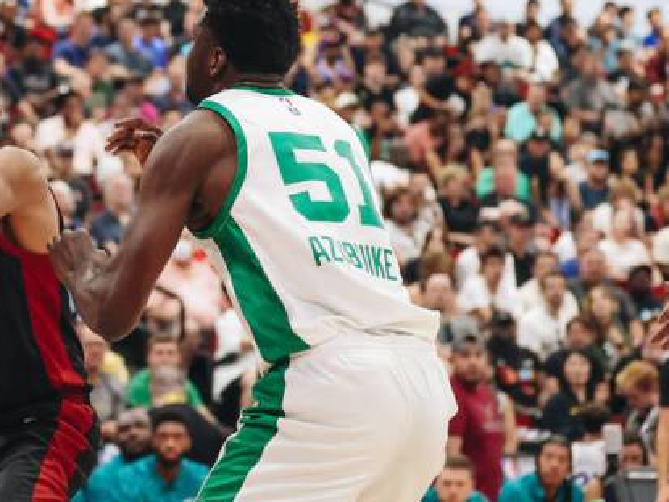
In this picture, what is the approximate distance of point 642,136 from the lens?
22.4m

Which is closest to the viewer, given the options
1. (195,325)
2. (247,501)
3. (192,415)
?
(247,501)

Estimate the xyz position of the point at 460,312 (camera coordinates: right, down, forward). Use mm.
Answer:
(975, 478, 15863)

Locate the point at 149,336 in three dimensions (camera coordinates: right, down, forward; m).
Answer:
(-1.28, 0.59, 13.93)

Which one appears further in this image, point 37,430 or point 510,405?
point 510,405

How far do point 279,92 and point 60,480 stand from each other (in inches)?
50.6

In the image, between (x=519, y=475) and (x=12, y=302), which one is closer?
(x=12, y=302)

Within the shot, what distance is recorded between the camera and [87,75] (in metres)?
19.4

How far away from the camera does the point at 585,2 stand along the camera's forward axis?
29.0m

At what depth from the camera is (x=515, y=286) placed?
1727cm

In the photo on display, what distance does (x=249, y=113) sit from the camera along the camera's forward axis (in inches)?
170

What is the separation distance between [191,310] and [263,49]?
10.5 meters

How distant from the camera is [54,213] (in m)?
5.28

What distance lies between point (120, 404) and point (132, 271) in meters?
8.79

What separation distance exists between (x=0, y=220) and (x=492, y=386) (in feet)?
30.1

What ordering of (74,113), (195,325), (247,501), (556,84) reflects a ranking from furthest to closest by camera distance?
1. (556,84)
2. (74,113)
3. (195,325)
4. (247,501)

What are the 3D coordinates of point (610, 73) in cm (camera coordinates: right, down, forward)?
(337, -217, 2530)

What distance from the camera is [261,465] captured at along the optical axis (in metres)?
4.16

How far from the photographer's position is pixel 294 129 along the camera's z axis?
4343 millimetres

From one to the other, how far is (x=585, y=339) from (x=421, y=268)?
1.38m

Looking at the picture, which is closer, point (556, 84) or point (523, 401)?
point (523, 401)

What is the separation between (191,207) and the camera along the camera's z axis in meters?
4.26

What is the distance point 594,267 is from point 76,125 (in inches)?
184
